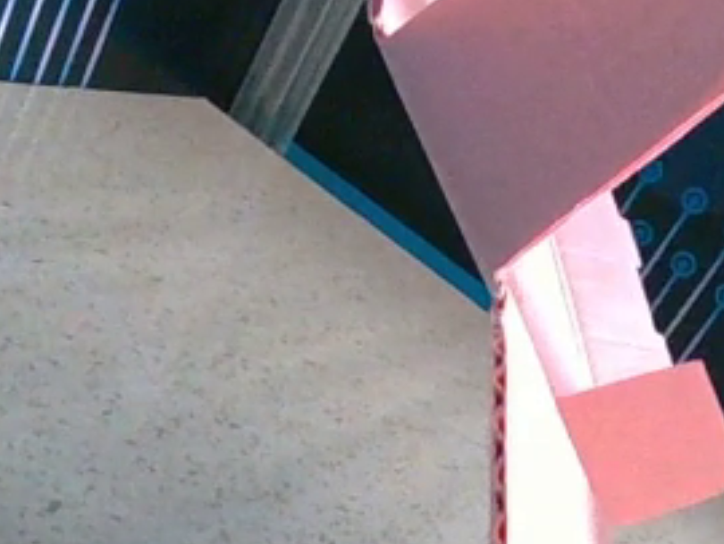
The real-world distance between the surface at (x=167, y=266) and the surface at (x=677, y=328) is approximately 35.3 centimetres.
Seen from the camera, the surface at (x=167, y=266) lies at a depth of 52.8 centimetres.
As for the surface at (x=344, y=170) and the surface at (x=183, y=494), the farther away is the surface at (x=344, y=170).
